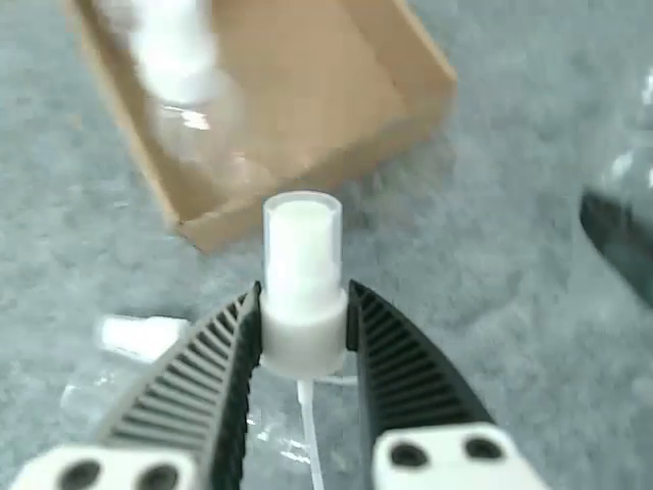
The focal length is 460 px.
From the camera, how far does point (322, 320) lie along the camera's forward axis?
0.389 ft

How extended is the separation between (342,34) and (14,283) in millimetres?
270

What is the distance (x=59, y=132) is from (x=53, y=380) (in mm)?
167

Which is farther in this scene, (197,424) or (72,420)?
(72,420)

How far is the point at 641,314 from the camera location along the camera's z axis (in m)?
0.231

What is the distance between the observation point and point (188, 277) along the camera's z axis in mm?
268

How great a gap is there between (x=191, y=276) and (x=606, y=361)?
0.223 meters

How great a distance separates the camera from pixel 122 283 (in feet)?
0.890

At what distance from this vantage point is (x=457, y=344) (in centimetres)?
23.3

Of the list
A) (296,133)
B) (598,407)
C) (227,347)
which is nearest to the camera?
(227,347)

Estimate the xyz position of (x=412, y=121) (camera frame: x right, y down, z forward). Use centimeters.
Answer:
(4.9, -7.0, 25.6)

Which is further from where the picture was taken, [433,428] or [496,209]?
[496,209]

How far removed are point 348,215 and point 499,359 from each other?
0.109 meters

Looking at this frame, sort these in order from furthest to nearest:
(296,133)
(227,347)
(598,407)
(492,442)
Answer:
(296,133), (598,407), (227,347), (492,442)

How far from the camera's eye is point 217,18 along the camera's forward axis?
0.342 meters

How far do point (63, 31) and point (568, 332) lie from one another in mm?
392

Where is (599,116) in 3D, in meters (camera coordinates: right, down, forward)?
(0.156, -0.075, 0.263)

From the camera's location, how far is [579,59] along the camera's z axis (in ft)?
0.898

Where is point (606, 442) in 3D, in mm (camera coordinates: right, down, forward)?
(133, 91, 217)

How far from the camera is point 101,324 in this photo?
26.3cm

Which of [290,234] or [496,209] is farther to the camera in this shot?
[496,209]

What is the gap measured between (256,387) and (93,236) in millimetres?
142

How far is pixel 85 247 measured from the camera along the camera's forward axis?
0.282 m
